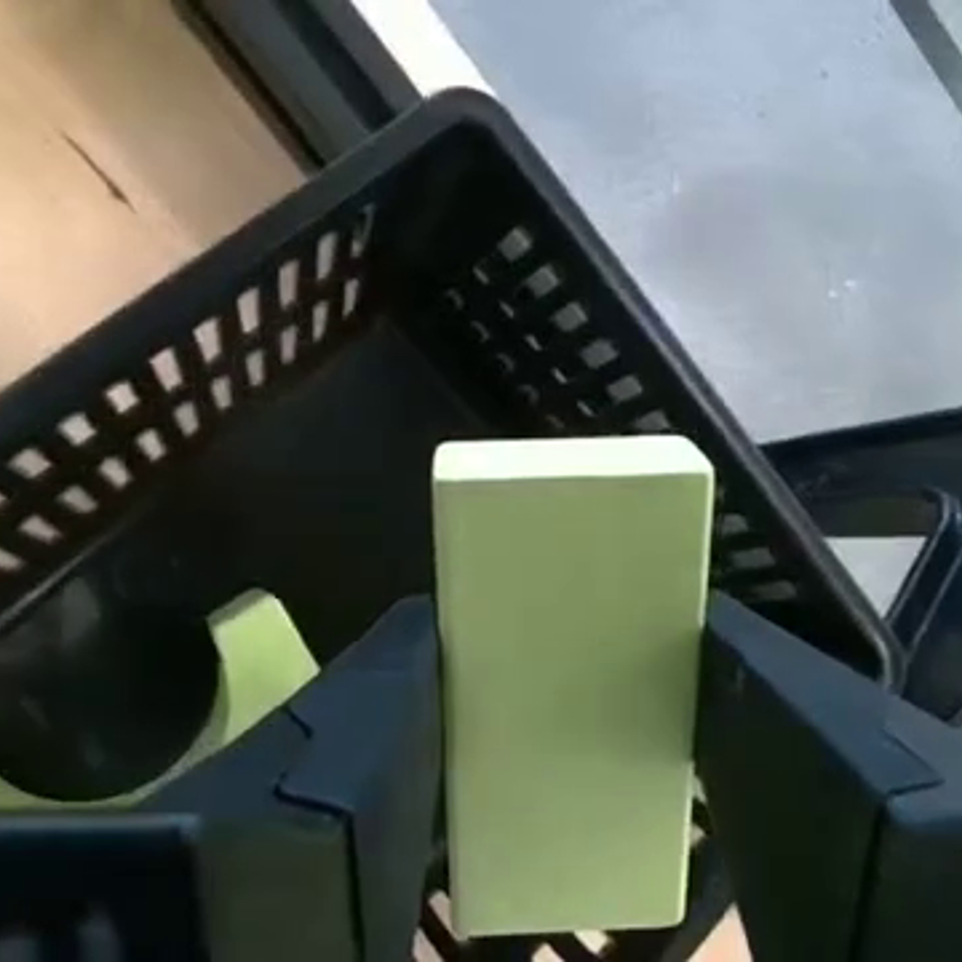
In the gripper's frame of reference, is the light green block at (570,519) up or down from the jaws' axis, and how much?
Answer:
2.0 centimeters up
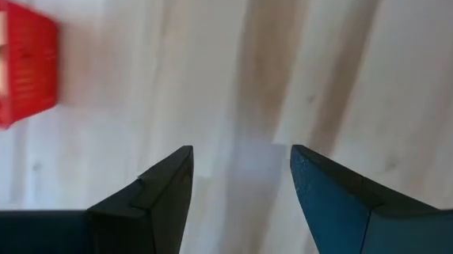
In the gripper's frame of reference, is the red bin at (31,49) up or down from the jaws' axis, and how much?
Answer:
3.2 centimeters up
